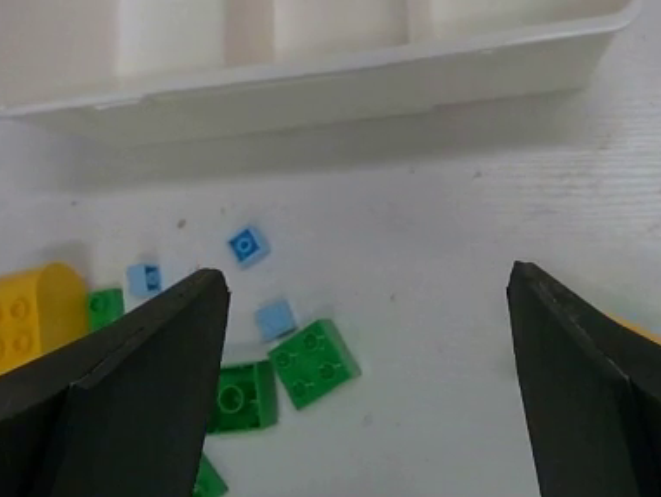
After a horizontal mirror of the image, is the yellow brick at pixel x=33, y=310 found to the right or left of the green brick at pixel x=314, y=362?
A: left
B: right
B
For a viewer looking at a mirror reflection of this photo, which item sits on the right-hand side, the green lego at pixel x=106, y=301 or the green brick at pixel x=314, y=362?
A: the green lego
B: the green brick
A
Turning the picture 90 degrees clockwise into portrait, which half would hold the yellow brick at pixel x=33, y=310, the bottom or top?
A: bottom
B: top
B
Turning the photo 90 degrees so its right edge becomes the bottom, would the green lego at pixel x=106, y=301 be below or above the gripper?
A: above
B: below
A
